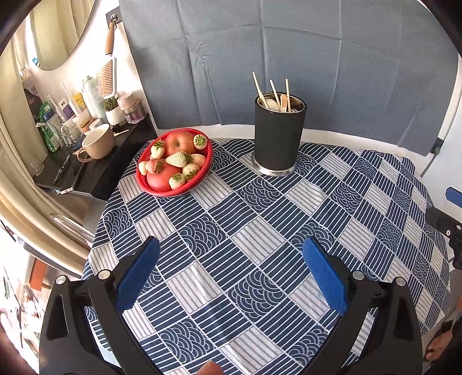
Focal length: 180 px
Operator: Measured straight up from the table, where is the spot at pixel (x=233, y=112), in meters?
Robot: It's 0.051 metres up.
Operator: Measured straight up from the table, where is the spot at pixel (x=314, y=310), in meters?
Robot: It's 0.000 metres up.
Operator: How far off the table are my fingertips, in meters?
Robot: I'd estimate 0.186 metres.
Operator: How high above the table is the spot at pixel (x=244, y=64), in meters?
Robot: Its height is 0.208 metres.
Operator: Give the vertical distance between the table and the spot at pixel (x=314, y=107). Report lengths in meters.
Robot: Its height is 0.091 metres.
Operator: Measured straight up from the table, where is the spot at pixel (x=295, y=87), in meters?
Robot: Its height is 0.147 metres.
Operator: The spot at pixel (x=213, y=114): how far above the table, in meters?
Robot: It's 0.045 metres up.
